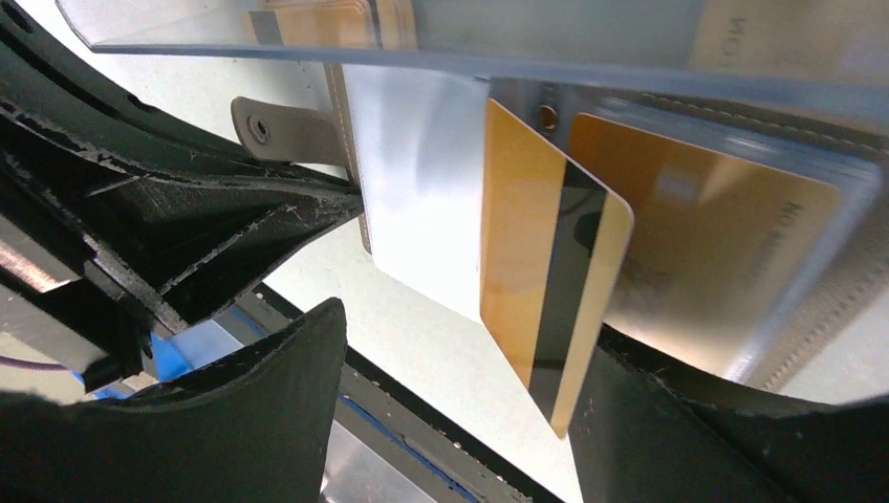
**Exercise: find the lateral displacement from the fingertips to the grey-taupe card holder seen at <828, 304>. Round it.**
right 9cm

